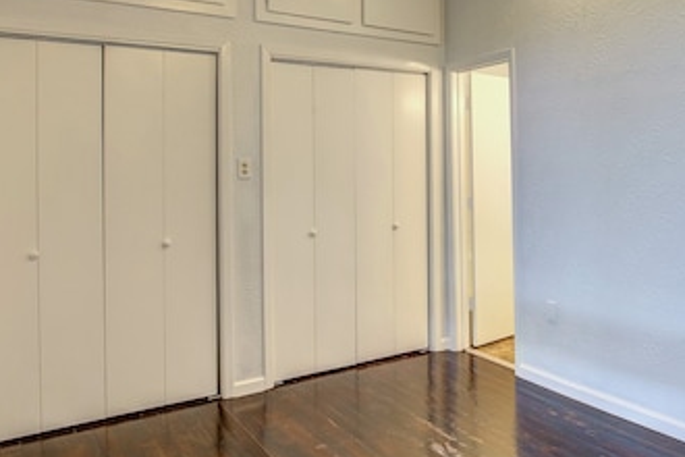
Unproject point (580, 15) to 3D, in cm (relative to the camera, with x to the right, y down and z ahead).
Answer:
(127, -113, 309)

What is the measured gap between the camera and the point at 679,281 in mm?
2716

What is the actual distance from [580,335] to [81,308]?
8.35ft

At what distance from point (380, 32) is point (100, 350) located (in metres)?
2.39

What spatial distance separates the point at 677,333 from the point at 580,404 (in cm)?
76

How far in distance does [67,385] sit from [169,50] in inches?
68.7

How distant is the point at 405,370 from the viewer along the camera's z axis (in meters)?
4.00

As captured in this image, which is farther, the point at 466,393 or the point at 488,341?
the point at 488,341

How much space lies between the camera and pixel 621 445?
2.80 m

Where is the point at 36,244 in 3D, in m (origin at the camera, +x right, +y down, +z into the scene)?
(-1.42, 0.05, 3.30)

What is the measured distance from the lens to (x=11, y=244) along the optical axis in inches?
128

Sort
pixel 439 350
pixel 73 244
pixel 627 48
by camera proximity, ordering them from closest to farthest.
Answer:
pixel 627 48 → pixel 73 244 → pixel 439 350

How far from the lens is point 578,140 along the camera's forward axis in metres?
3.18

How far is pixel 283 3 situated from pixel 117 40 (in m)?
0.92

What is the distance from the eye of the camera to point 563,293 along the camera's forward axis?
11.1ft

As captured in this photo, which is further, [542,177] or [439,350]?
[439,350]

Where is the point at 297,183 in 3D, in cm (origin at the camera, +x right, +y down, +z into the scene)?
(-24, -28, 385)

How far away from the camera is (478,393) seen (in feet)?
11.6

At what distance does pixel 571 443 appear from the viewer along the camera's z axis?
2869 millimetres

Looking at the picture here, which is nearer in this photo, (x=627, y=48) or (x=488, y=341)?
(x=627, y=48)

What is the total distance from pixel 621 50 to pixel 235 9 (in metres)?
2.10

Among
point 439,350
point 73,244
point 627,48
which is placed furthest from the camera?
point 439,350

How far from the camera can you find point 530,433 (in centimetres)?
301
